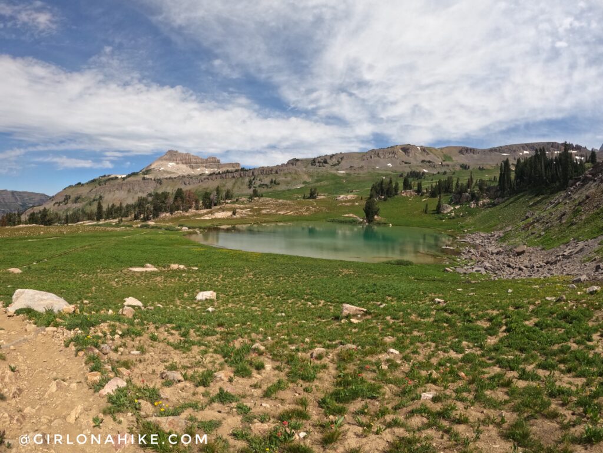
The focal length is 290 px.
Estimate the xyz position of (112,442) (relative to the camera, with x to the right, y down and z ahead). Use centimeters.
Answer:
(-503, 574, 770)

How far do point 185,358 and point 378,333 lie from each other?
440 inches

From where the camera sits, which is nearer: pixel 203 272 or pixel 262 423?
pixel 262 423

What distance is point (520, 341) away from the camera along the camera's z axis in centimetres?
1454

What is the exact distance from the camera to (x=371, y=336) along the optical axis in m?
17.3

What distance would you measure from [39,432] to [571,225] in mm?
71646

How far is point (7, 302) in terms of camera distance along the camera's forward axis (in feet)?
58.1

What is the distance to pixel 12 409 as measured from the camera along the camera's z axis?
26.8 ft

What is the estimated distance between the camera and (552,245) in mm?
49125

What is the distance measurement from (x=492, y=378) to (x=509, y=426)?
10.4 ft

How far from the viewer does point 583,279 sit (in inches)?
1005

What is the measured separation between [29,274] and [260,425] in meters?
41.2

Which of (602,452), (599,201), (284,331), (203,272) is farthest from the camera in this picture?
(599,201)

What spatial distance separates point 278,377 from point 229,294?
18.9 metres

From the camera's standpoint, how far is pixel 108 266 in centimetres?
4328

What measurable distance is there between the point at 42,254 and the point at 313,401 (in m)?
61.0

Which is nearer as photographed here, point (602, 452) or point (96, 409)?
point (602, 452)

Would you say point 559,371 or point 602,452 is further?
point 559,371

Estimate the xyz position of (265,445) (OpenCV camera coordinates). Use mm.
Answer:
(-987, 6059, 8023)

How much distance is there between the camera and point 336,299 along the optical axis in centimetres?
2731

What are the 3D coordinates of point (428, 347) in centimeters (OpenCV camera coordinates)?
(682, 647, 1556)

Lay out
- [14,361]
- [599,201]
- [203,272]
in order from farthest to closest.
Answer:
[599,201] → [203,272] → [14,361]

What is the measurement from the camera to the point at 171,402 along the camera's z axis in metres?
9.92
